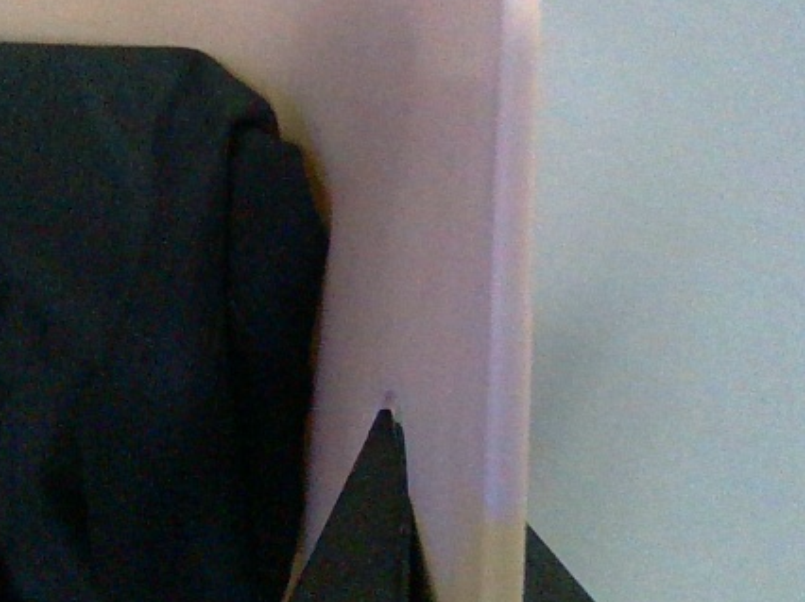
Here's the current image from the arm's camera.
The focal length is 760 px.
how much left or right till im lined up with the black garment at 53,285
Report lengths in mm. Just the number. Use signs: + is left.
77

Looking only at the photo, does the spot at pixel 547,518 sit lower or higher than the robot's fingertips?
lower

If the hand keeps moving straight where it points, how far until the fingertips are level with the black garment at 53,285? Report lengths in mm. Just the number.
86

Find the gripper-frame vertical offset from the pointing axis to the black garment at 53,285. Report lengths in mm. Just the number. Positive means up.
-31

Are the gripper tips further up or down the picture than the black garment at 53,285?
down

